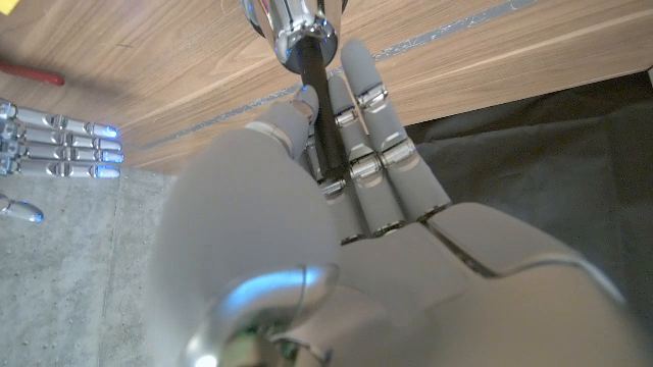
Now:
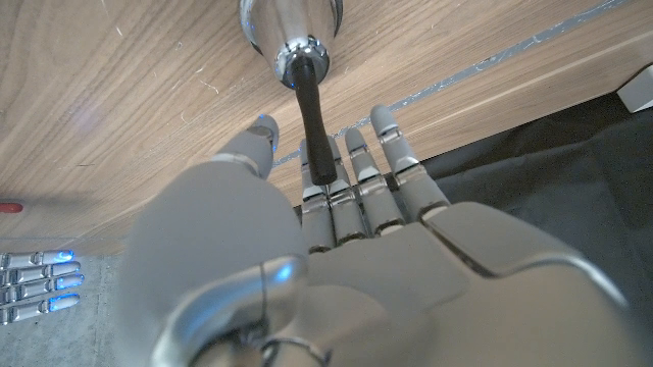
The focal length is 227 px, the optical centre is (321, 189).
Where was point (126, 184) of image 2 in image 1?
[157, 78]
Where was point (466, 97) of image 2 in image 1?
[495, 43]
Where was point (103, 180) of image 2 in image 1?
[137, 69]
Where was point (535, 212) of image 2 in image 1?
[535, 179]
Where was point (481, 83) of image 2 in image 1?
[513, 26]
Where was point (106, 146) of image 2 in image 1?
[148, 25]
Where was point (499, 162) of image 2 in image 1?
[512, 129]
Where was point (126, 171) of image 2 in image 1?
[159, 63]
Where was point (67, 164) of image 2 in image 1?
[110, 41]
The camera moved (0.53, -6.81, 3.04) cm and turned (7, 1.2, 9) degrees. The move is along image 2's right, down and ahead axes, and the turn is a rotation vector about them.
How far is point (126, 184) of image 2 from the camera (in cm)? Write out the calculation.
In image 1: (157, 78)
Lens distortion: small, but non-square pixels can throw off triangulation
Estimated depth ~ 34.9 cm
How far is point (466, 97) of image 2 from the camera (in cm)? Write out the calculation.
In image 1: (495, 43)
Lens distortion: small, but non-square pixels can throw off triangulation
Estimated depth ~ 32.9 cm
